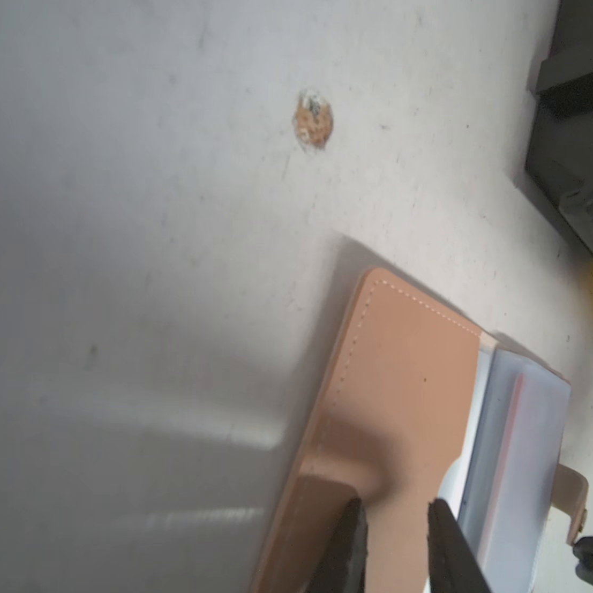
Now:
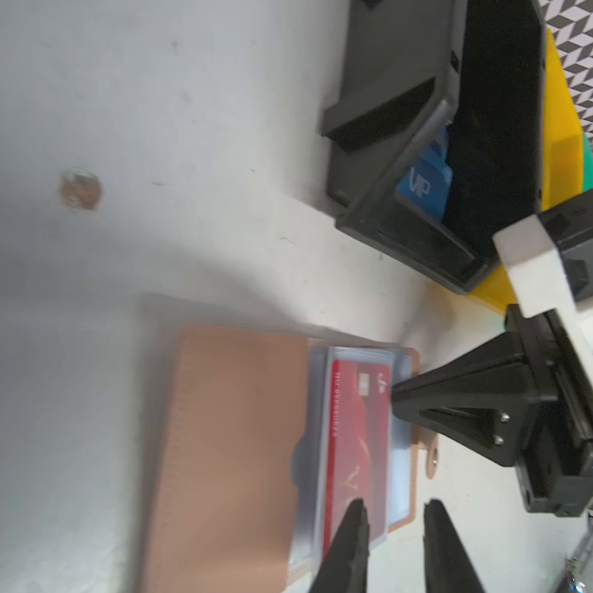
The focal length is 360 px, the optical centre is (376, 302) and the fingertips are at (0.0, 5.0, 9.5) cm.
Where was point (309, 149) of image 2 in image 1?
[516, 109]
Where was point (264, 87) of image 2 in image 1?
[489, 22]
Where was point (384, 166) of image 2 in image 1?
out of view
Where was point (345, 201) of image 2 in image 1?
[571, 177]
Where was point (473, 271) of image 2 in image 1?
out of view
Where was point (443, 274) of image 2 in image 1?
out of view
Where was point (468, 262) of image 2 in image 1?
out of view
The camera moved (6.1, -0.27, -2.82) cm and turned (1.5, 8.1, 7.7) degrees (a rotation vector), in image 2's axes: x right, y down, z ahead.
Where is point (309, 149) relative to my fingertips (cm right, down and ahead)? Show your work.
Same point in image 1: (516, 109)
Lens distortion: small
Without the rotation = (516, 109) rotated by (-1.5, -8.1, -7.7) degrees = (434, 115)
Disparity in x = 434 − 309 = 125 px
Pixels from centre = 434 − 376 = 58 px
Depth = (focal length × move right − pixels from centre × move ahead) ÷ disparity = (360 × 6.1 − 58 × (-2.82)) ÷ 125 = (2196 − (-163.56)) ÷ 125 = 2359.56 ÷ 125 = 18.9 cm
Right of the camera ≈ -3.5 cm
Down from the camera ≈ -7.5 cm
Offset = (right, down, depth) − fingertips = (-3.5, -7.5, 18.9) − (0.0, 5.0, 9.5) = (-3.5, -12.5, 9.4) cm
Between the fingers? no
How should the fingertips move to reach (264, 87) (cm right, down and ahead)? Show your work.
Same point in image 1: (489, 22)
Lens distortion: small
Without the rotation = (489, 22) rotated by (-1.5, -8.1, -7.7) degrees = (398, 35)
Disparity in x = 398 − 264 = 134 px
Pixels from centre = 398 − 376 = 22 px
Depth = (focal length × move right − pixels from centre × move ahead) ÷ disparity = (360 × 6.1 − 22 × (-2.82)) ÷ 134 = (2196 − (-62.04)) ÷ 134 = 2258.04 ÷ 134 = 16.9 cm
Right of the camera ≈ -5.3 cm
Down from the camera ≈ -9.5 cm
Offset = (right, down, depth) − fingertips = (-5.3, -9.5, 16.9) − (0.0, 5.0, 9.5) = (-5.3, -14.5, 7.4) cm
Between the fingers? no
